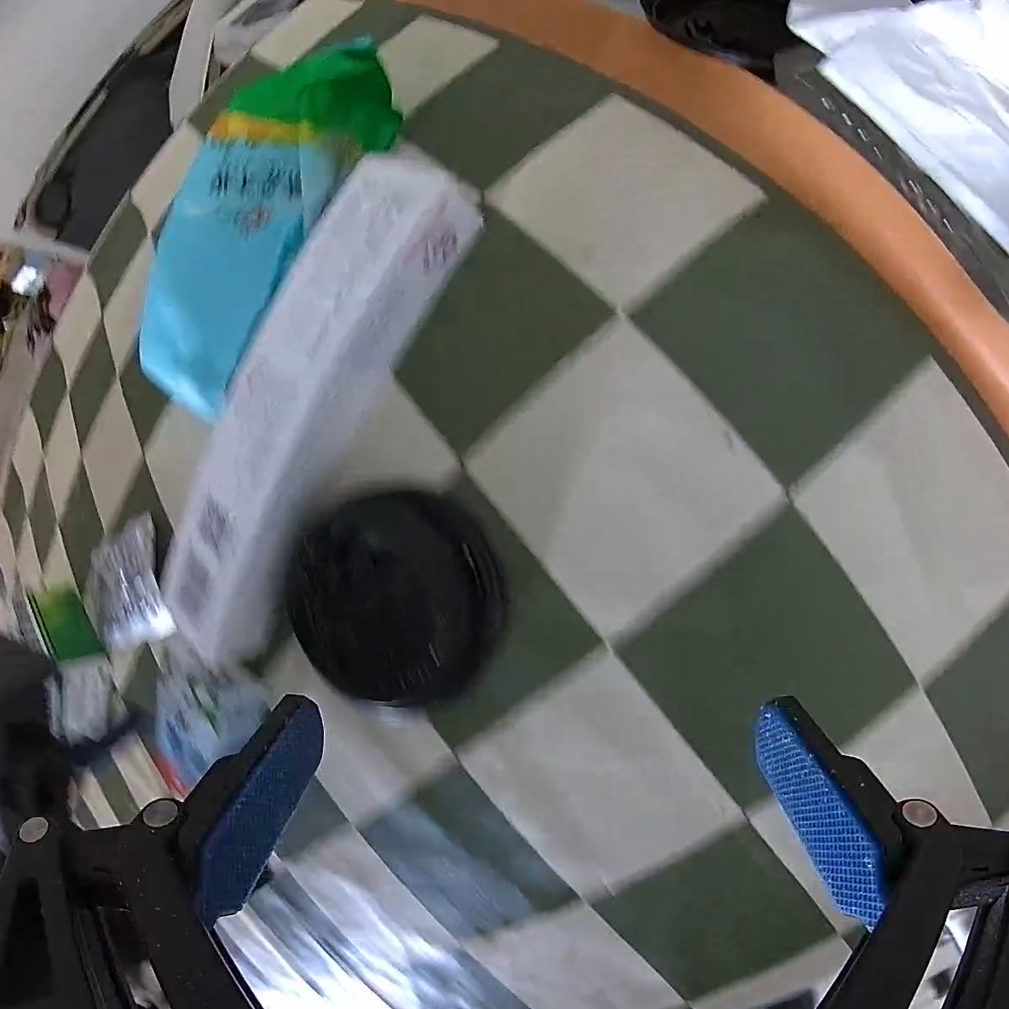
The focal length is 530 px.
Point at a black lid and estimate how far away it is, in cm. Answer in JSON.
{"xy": [397, 585], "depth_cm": 19.8}
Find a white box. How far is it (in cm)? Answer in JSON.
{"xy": [397, 227], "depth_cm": 17.0}
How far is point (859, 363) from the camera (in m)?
0.152
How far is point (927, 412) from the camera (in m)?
0.144
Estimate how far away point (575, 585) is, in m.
0.187
